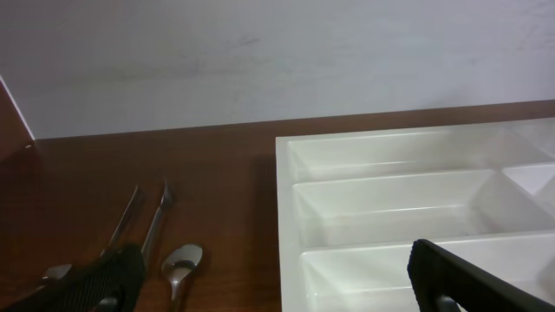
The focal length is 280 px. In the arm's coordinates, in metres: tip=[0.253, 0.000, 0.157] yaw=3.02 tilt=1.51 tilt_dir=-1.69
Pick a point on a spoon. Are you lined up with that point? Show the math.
Spoon: at (182, 261)
Where the gripper would land if it went straight down: below the picture
Offset right in the picture ≈ -0.116 m
Offset up in the picture ≈ 0.142 m
Picture right, in the arm's axes = (cos(yaw), sin(yaw)) = (cos(3.02), sin(3.02)) = (-0.993, 0.121)
Picture up, in the arm's axes = (-sin(yaw), cos(yaw)) = (-0.121, -0.993)
Move = offset right · picture right + offset up · picture up = -0.116 · (-0.993, 0.121) + 0.142 · (-0.121, -0.993) = (0.098, -0.155) m
Target = tip + move = (0.253, 0.000) + (0.098, -0.155) = (0.351, -0.155) m
Distance to move = √(0.098² + (-0.155)²) = 0.183 m
Lined up (within 0.02 m)? 0.183 ≥ 0.02, so no
